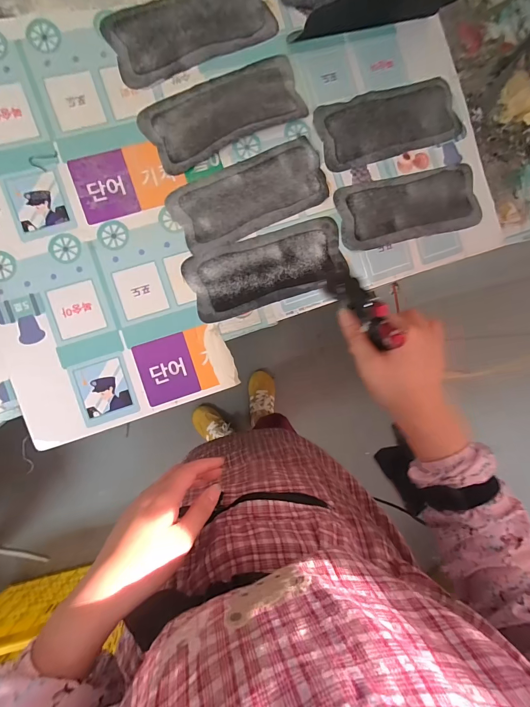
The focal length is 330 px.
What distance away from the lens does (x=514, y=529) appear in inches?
10.59

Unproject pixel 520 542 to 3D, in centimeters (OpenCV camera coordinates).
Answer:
(20.3, 15.0, 26.3)

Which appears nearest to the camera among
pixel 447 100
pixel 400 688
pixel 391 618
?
pixel 400 688

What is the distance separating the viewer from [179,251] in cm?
45.8

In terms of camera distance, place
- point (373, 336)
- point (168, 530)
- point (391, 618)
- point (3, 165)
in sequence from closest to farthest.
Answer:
point (391, 618) → point (168, 530) → point (373, 336) → point (3, 165)

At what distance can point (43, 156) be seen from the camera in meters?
0.428

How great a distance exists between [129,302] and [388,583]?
0.419m

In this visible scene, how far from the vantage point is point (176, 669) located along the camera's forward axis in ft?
0.539

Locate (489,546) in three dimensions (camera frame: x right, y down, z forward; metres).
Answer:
(0.183, 0.158, 0.271)

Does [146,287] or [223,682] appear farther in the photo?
[146,287]

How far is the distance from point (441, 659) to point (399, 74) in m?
0.657

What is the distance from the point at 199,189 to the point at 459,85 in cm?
42.3

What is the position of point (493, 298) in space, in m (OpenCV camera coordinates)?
(0.537, -0.129, 0.780)

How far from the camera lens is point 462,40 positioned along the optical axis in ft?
1.681

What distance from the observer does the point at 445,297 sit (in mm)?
904

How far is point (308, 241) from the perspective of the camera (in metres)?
0.476

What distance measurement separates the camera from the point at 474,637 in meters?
0.162

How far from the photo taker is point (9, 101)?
16.34 inches

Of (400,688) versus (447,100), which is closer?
(400,688)

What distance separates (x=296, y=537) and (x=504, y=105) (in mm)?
650

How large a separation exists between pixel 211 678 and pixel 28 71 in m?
0.628

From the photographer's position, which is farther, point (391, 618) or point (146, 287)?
point (146, 287)

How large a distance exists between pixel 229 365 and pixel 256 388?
0.735m
